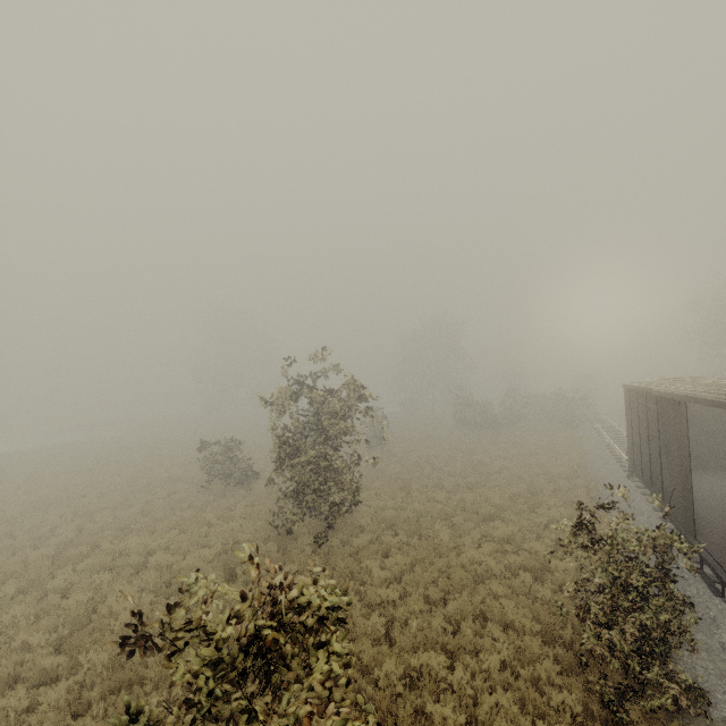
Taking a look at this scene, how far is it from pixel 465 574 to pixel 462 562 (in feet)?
4.38

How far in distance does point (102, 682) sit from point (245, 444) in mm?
26097

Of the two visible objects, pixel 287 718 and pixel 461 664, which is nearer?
pixel 287 718

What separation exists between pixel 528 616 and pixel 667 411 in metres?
6.83

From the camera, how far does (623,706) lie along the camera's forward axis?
5.93 m

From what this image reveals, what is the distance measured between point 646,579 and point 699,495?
8772 millimetres

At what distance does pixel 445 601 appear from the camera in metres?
9.83

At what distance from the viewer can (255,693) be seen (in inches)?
166

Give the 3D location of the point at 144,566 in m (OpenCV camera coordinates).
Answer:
(-7.32, 6.83, 12.17)

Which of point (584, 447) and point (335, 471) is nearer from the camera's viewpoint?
point (335, 471)

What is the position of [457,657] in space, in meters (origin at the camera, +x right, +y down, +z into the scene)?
(1.99, 6.18, 7.62)

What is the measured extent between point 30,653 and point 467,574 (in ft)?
35.4

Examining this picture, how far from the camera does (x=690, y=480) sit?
348 inches

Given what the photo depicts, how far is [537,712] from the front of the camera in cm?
636

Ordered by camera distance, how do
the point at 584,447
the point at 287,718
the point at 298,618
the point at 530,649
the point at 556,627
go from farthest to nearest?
the point at 584,447
the point at 556,627
the point at 530,649
the point at 298,618
the point at 287,718

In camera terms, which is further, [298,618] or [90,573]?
[90,573]

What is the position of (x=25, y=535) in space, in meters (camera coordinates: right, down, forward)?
(-13.14, 6.74, 14.13)

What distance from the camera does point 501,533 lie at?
1268 centimetres

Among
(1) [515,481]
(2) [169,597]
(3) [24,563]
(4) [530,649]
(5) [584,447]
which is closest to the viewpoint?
(4) [530,649]

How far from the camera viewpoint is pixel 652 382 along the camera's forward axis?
1311 cm

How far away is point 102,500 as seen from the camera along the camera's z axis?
58.6ft

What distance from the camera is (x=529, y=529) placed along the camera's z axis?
522 inches
